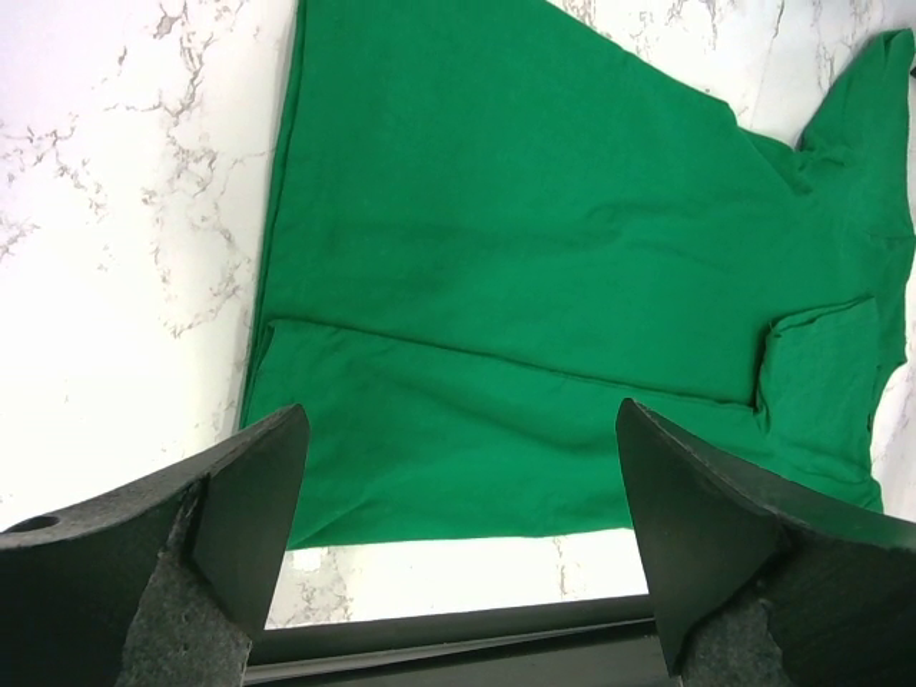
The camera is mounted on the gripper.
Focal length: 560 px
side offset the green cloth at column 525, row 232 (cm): right by 3.7
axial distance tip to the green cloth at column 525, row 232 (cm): 17.7
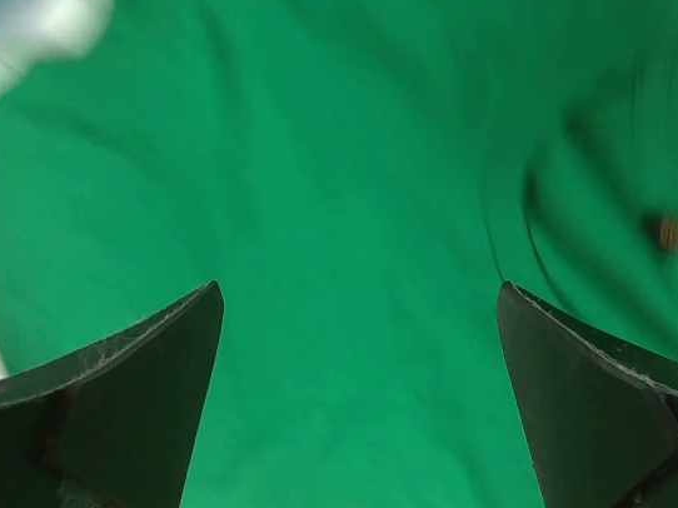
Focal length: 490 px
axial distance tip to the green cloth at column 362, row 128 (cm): 10.7
